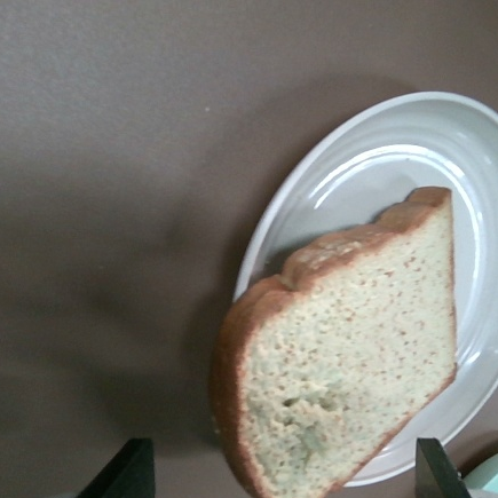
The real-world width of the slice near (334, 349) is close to 14 cm.
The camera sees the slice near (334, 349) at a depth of 18 cm.
